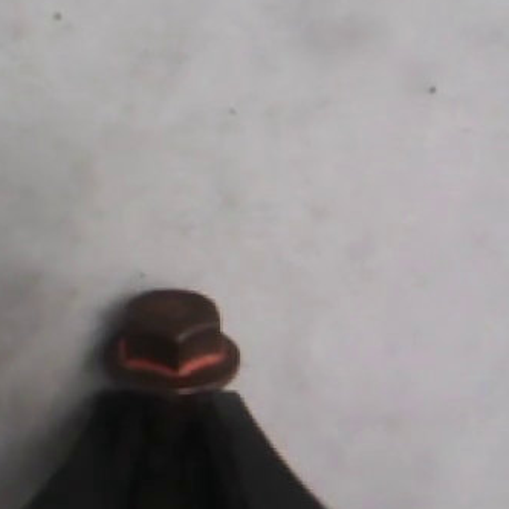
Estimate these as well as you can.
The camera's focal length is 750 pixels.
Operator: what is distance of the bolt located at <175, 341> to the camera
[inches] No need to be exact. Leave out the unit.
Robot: 4
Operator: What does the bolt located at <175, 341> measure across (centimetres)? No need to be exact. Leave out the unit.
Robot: 2
